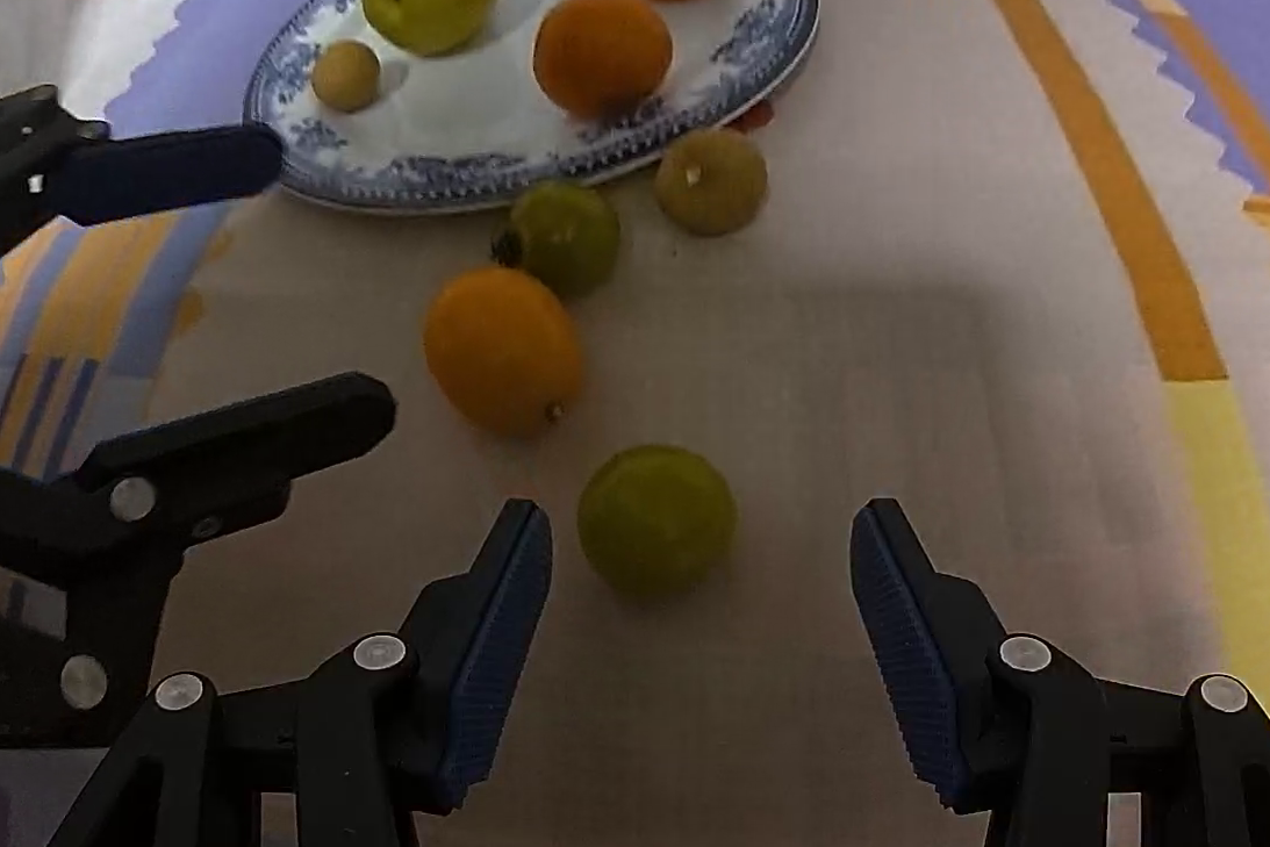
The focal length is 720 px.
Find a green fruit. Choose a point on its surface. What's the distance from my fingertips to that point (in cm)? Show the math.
Where the fingertips would meet: pixel (707, 519), depth ≈ 12.9 cm
Green fruit: pixel (654, 516), depth ≈ 12.2 cm
Forward = object depth − fingertip depth = 12.2 − 12.9 = -0.7 cm
Right of the fingertips ≈ -0.9 cm
Down from the fingertips ≈ -0.3 cm
Distance = √(forward² + right² + down²) = √((-0.7)² + (-0.9)² + (-0.3)²) = 1.2 cm
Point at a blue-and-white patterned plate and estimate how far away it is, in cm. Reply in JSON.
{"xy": [460, 133], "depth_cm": 21.2}
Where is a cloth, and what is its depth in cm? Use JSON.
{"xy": [1145, 259], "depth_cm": 17.8}
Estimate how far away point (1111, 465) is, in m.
0.144
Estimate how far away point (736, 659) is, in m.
0.126
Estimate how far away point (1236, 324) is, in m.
0.164
